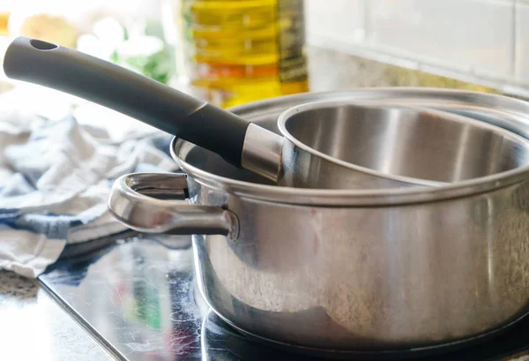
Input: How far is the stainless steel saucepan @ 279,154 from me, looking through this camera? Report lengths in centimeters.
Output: ~75.7 centimetres
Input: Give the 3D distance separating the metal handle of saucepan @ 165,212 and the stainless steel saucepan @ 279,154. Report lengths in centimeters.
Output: ~11.0 centimetres
